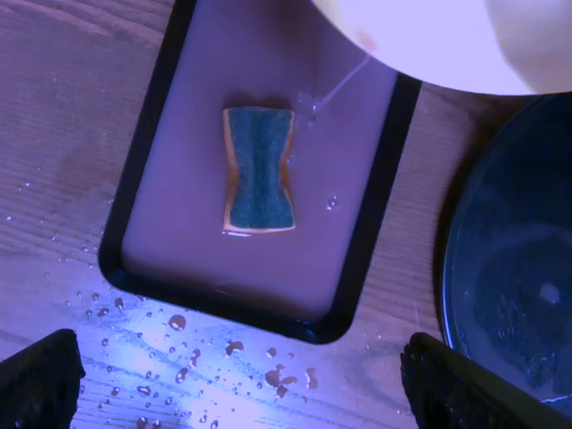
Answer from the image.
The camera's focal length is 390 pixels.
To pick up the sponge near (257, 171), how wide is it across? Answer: 1.7 inches.
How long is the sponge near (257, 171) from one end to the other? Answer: 3.6 inches.
